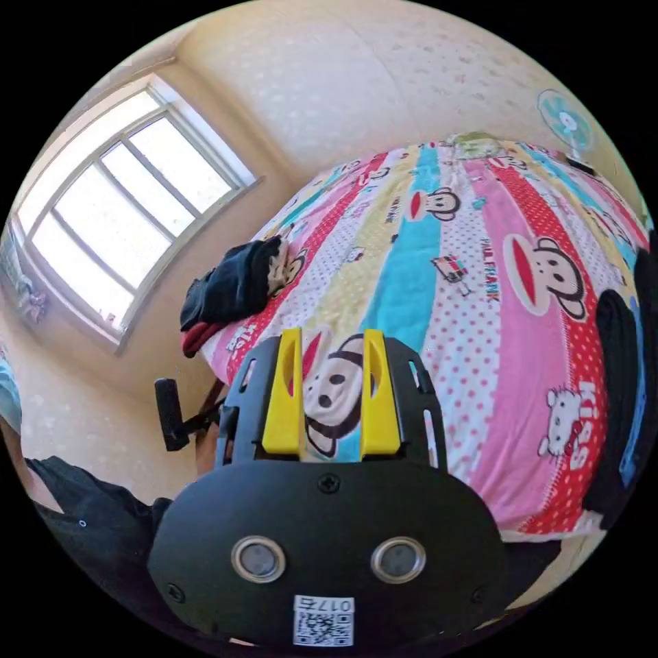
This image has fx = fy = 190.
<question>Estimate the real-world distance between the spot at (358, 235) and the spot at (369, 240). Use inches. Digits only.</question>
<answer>2.1</answer>
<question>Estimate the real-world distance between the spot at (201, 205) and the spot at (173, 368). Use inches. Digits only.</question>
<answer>53.3</answer>
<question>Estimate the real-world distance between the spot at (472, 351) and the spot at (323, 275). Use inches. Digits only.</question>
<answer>13.6</answer>
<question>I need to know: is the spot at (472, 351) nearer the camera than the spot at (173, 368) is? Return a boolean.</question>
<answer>True</answer>
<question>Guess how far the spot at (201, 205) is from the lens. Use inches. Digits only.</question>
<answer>47.8</answer>
